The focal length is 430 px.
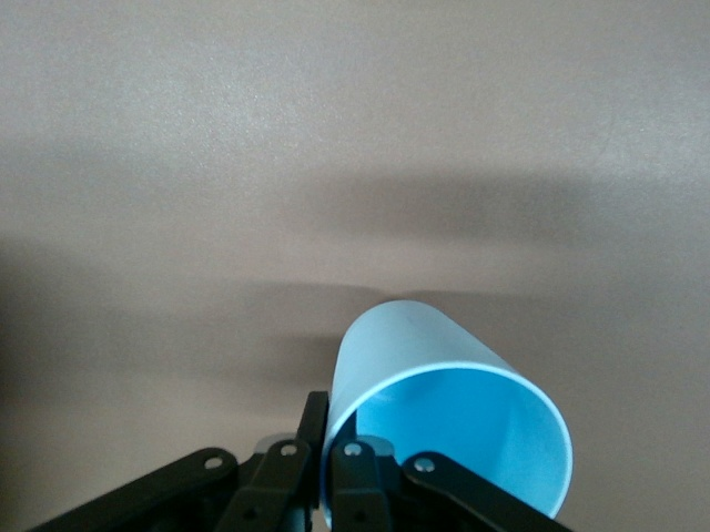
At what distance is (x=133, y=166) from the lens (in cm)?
20.7

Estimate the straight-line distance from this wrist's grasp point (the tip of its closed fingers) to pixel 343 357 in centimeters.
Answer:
3.2

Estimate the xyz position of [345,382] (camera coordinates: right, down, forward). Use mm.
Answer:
(-4, 38, 146)

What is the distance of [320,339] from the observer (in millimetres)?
228

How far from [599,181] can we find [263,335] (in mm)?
184

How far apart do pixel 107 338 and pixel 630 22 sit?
0.973 feet

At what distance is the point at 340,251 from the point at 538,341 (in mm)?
115

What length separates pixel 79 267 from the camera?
0.725 feet

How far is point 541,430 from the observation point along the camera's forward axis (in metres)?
0.144

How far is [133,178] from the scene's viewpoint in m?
0.209

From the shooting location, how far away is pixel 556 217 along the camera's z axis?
0.683 feet

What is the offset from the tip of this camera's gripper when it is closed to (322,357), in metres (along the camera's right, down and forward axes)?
(-0.009, -0.016, 0.066)

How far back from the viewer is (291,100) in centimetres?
19.8

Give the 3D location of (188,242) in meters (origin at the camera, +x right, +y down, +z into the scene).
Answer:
(-0.086, -0.014, 0.216)

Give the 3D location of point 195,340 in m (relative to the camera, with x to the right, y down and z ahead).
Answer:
(-0.087, 0.038, 0.230)

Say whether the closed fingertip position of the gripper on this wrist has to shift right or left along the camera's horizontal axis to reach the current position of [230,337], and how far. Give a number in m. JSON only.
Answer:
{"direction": "left", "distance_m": 0.058}

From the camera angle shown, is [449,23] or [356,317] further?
[356,317]

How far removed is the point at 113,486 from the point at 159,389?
75 millimetres

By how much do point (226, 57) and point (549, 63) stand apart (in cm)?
14.5

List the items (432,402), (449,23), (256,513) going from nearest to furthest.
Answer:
1. (256,513)
2. (449,23)
3. (432,402)

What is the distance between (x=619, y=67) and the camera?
0.190m

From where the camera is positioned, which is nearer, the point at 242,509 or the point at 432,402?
the point at 242,509

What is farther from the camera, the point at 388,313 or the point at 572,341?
the point at 572,341

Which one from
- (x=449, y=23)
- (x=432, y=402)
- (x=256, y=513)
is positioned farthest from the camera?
(x=432, y=402)

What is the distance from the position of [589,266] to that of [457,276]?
6.6 cm

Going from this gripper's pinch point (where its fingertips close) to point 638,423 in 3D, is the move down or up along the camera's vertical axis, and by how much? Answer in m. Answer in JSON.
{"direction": "down", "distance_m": 0.023}

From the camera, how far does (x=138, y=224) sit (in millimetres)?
214
